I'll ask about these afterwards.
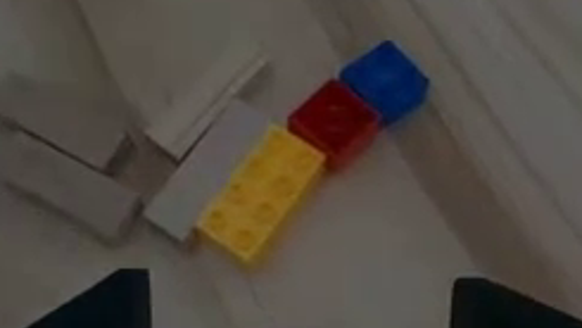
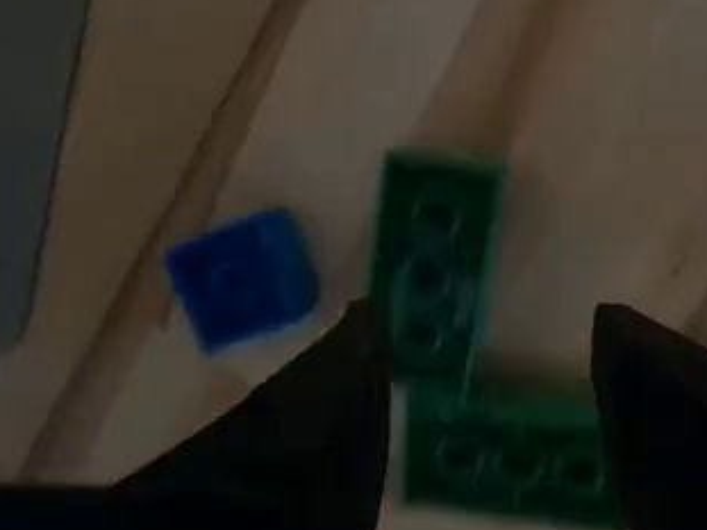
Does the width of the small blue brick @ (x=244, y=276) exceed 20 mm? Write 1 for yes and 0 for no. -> 1
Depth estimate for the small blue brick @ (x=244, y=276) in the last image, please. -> Its depth is about 199 mm.
